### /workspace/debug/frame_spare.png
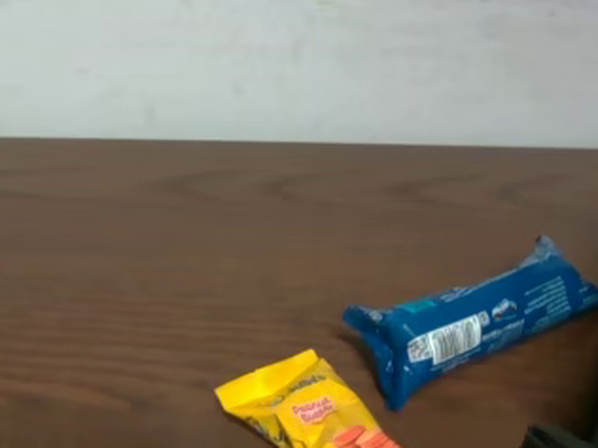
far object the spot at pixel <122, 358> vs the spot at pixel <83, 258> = spot at pixel <83, 258>
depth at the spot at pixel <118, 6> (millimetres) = 532
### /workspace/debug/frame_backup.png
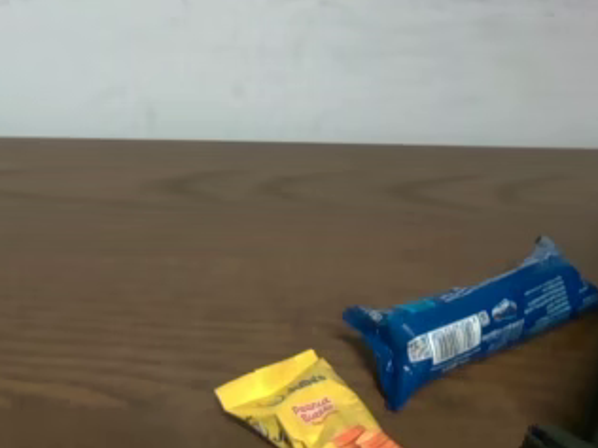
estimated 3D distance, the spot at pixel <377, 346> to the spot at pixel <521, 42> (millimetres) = 395
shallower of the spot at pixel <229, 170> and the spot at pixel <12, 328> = spot at pixel <12, 328>
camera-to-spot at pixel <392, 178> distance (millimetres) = 570
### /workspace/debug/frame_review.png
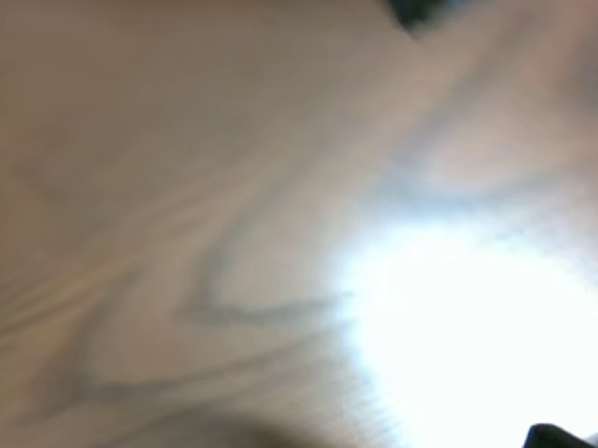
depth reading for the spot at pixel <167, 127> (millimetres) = 293
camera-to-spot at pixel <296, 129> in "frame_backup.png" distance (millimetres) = 622
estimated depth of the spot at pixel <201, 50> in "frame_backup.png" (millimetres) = 573
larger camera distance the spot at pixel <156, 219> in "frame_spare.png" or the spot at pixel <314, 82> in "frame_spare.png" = spot at pixel <314, 82> in "frame_spare.png"
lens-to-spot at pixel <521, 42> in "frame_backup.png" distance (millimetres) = 603
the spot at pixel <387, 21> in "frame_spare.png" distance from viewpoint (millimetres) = 568
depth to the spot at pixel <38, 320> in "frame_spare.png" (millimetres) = 347
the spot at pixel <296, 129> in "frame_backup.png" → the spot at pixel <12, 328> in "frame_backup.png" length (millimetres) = 356
